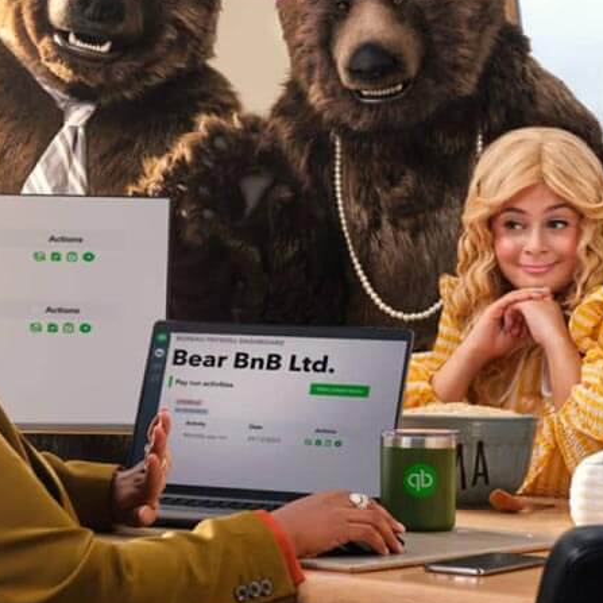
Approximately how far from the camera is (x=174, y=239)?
243 cm

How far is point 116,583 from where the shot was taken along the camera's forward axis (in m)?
1.42

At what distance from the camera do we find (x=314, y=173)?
2.37 meters

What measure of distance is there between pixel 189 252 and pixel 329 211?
0.22m

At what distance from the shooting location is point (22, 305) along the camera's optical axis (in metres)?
2.40

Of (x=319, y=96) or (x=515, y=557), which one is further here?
(x=319, y=96)

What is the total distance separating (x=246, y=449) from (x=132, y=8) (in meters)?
0.85

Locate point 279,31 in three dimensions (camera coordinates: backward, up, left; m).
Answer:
(-2.41, 0.38, 0.03)

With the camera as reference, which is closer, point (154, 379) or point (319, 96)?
point (154, 379)

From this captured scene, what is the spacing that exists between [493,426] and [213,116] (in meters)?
0.68

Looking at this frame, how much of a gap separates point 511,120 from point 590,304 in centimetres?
27

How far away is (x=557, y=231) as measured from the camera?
2.21 m

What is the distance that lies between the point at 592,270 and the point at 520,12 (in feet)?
1.16

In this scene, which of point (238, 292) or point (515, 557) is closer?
point (515, 557)

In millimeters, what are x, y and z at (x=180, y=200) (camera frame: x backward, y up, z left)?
(-2436, 145, 173)

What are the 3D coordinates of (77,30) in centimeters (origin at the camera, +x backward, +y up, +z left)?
(-251, 40, 33)

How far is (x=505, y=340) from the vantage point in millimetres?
2227

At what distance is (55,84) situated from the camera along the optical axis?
8.28 feet

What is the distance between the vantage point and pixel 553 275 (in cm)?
221

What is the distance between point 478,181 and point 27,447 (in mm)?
850

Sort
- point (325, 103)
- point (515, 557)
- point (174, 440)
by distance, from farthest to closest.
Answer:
point (325, 103) → point (174, 440) → point (515, 557)

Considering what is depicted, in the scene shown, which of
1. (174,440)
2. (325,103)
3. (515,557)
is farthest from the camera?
(325,103)

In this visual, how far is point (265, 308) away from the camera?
7.86ft
